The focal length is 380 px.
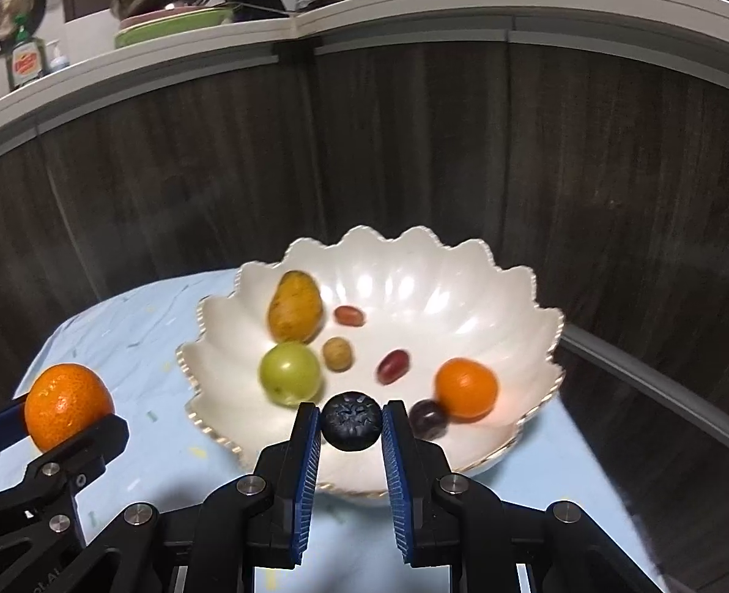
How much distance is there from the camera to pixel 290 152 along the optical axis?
2.039ft

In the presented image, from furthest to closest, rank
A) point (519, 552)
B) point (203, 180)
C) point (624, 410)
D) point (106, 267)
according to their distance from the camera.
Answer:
point (203, 180) > point (106, 267) > point (624, 410) > point (519, 552)

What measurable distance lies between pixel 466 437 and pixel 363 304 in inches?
7.05

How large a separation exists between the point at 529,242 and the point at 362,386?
10.30 inches

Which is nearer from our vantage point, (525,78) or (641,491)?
(525,78)

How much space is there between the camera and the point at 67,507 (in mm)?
74

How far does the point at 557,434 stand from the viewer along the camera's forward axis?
234 mm

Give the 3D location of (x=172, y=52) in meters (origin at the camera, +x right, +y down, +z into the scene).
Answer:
(-0.264, -0.348, 0.398)

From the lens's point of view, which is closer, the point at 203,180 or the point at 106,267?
the point at 106,267

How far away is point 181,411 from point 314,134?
52.7 cm

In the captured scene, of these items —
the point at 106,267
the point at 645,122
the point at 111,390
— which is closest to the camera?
the point at 645,122

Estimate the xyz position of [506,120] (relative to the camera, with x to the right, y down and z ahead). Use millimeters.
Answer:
(155, -191, 357)

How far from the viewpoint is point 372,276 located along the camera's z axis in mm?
381

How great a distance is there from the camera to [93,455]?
10.3 centimetres

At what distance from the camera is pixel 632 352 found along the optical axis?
0.35 metres

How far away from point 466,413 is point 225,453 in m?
0.18

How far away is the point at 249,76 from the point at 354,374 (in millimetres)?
498

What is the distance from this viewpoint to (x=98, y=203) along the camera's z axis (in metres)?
0.43

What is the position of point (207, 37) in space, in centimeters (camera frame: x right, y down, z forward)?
(-22.3, -38.2, 41.9)

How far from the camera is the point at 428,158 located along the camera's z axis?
469 millimetres

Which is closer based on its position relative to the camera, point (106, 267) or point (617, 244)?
point (617, 244)

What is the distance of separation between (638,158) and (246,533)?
0.39 metres

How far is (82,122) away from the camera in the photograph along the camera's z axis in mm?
369
